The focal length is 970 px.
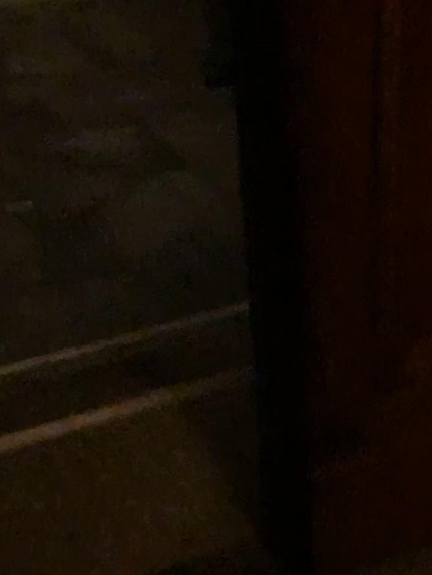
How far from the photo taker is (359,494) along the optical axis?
1.86 m

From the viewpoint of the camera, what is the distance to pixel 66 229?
4.84m

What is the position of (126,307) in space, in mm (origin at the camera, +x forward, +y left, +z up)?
(4112, 378, -84)

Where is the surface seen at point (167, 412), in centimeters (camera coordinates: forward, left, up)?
(230, 11, -30)

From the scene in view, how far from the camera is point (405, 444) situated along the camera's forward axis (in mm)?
1846

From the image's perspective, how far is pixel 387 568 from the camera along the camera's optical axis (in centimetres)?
189

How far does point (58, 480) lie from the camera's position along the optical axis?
2.13 m

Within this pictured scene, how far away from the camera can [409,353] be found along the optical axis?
174 centimetres

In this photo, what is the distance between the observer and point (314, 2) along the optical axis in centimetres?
135

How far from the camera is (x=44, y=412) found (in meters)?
2.45

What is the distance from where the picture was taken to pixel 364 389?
1.73 m
